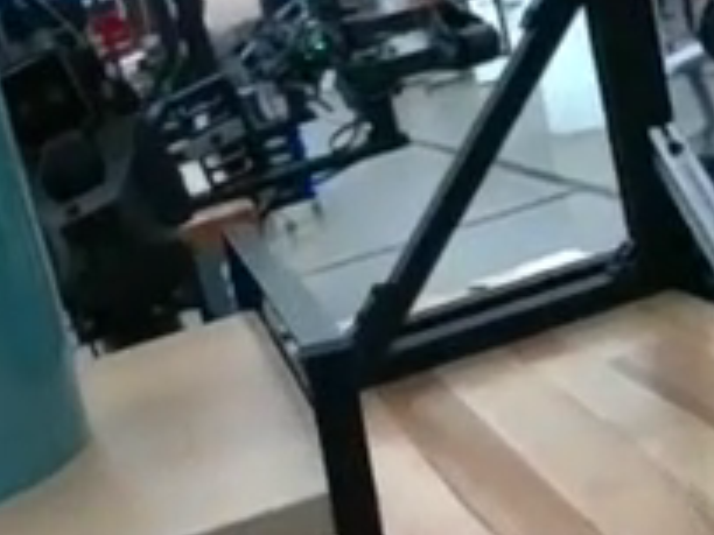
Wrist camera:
Input: For the spot at pixel <680, 435> and the spot at pixel <502, 368>, which is farther from the camera?
Output: the spot at pixel <502, 368>
Input: The spot at pixel <393, 428> closer than the spot at pixel <229, 361>?
Output: no
Input: Estimate the true distance between the spot at pixel <5, 239> and the spot at pixel <502, 368>.
Output: 47.9 centimeters
Input: Estimate how far from the lens the spot at pixel <5, 239> is.
Output: 30.4 centimeters
Input: Find out if the spot at pixel <54, 176> is farther than 30 centimeters from the camera
Output: yes
